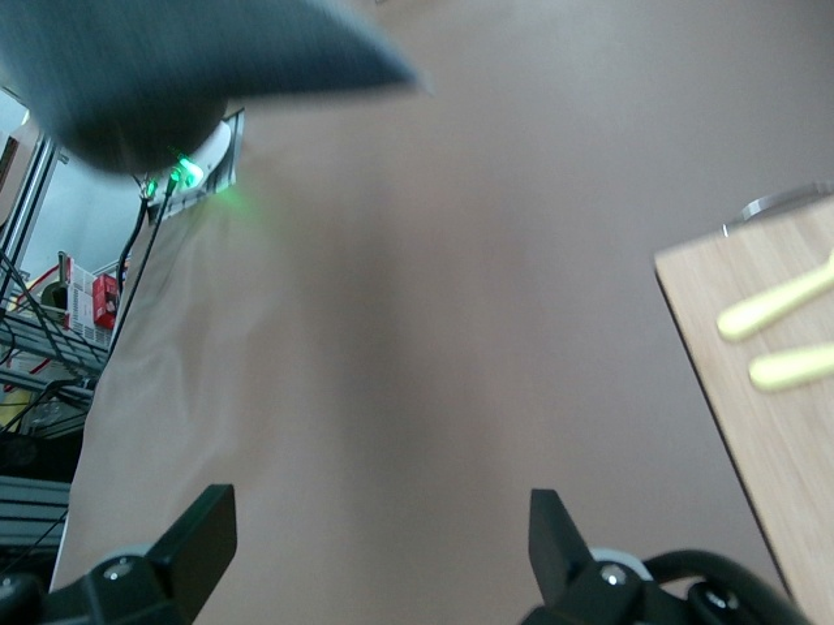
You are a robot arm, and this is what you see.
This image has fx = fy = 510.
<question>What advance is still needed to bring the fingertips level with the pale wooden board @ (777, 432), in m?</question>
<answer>0.207</answer>
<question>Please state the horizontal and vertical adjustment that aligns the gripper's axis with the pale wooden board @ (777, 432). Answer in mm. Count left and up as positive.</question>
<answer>[-283, -54]</answer>
